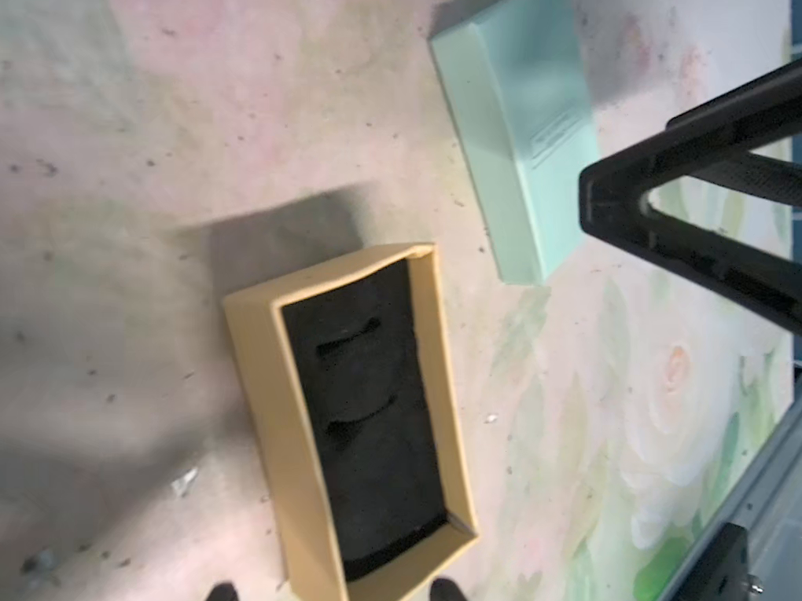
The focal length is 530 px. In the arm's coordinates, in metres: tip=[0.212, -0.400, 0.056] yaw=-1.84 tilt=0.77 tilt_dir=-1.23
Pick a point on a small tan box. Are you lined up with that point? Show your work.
Small tan box: pixel (337, 597)
Where the gripper would land, going straight down: (233, 509)
Gap right in the image ≈ 0.013 m
Gap up in the image ≈ -0.015 m
Image right, in the arm's axes = (cos(yaw), sin(yaw)) = (cos(-1.84), sin(-1.84)) = (-0.266, -0.964)
Image up, in the arm's axes = (-sin(yaw), cos(yaw)) = (0.964, -0.266)
Move = gap right · image right + gap up · image up = 0.013 · (-0.266, -0.964) + (-0.015) · (0.964, -0.266) = (-0.018, -0.009) m
New position = tip + move = (0.212, -0.400) + (-0.018, -0.009) = (0.194, -0.409) m
Distance to move = √((-0.018)² + (-0.009)²) = 0.02012 m
Lined up (within 0.02 m)? 0.02012 ≥ 0.02, so no
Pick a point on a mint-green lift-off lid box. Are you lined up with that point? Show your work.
Mint-green lift-off lid box: pixel (505, 56)
Where the gripper would land, going straight down: (233, 509)
Gap right in the image ≈ 0.076 m
Gap up in the image ≈ 0.108 m
Image right, in the arm's axes = (cos(yaw), sin(yaw)) = (cos(-1.84), sin(-1.84)) = (-0.266, -0.964)
Image up, in the arm's axes = (-sin(yaw), cos(yaw)) = (0.964, -0.266)
Move = gap right · image right + gap up · image up = 0.076 · (-0.266, -0.964) + 0.108 · (0.964, -0.266) = (0.084, -0.102) m
New position = tip + move = (0.212, -0.400) + (0.084, -0.102) = (0.296, -0.502) m
Distance to move = √(0.084² + (-0.102)²) = 0.132 m
Lined up (within 0.02 m)? 0.132 ≥ 0.02, so no
